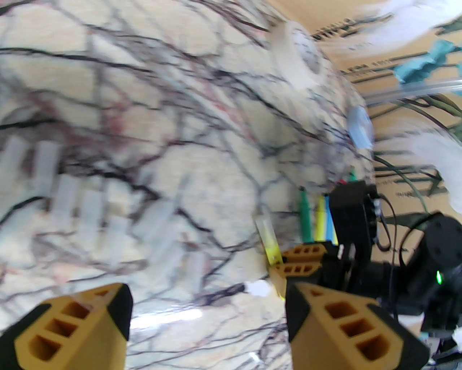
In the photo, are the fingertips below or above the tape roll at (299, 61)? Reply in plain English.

In the photo, the fingertips are below the tape roll at (299, 61).

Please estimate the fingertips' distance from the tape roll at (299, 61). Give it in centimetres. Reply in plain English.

It measures 31.1 cm.

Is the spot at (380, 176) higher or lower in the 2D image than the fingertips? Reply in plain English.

The spot at (380, 176) is higher in the 2D image.

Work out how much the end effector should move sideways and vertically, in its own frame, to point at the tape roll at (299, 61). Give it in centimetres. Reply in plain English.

It's 14.0 cm to the right and 9.5 cm up in the gripper's frame.

